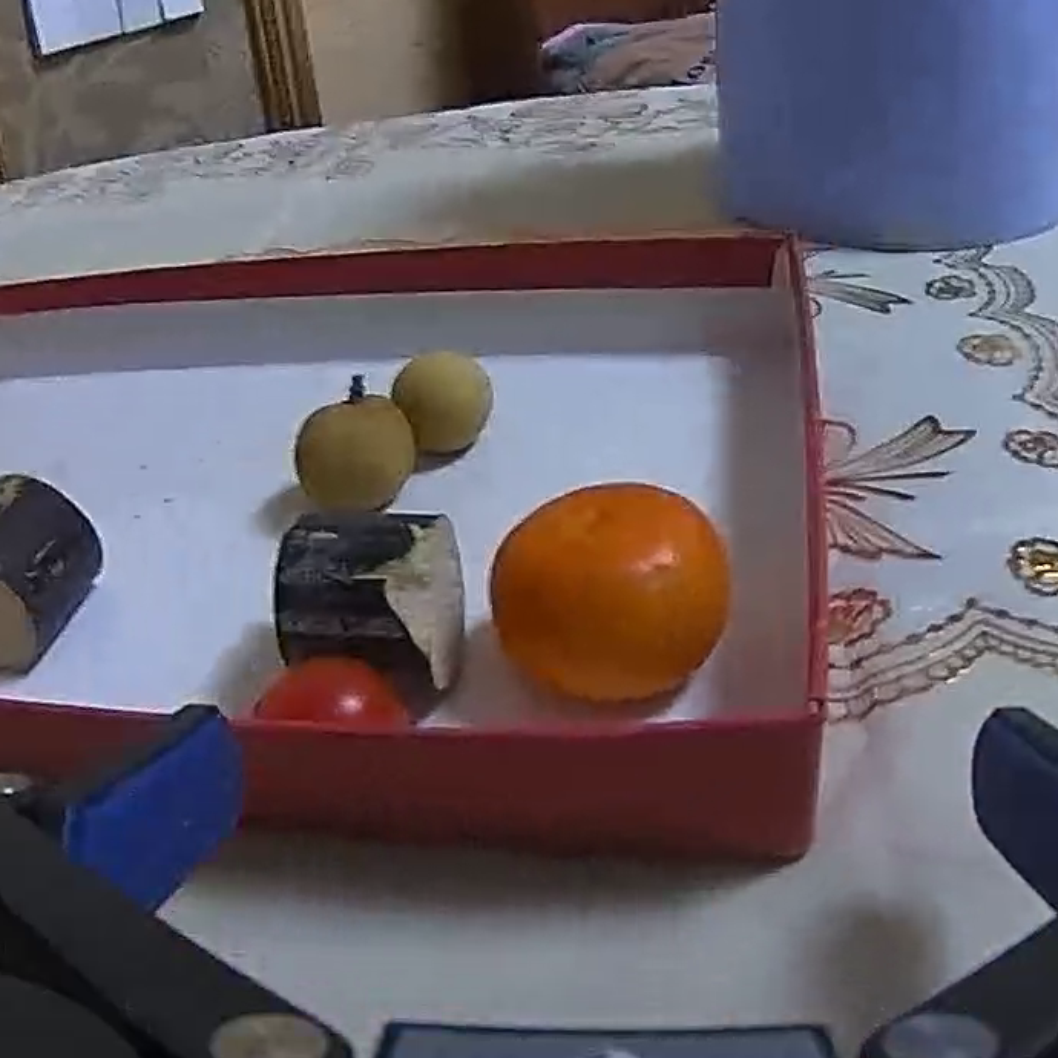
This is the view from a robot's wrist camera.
Q1. quick q: the kettle or the orange @ 617,577, which is smaller in real life?
A1. the orange

Q2. To get the tray @ 157,397 onto the orange @ 617,577, is the required image direction down or up?
A2. down

Q3. Thinking about the kettle, would the orange @ 617,577 need to go farther away from the camera or closer to the camera to end up in the same spot?
A3. farther

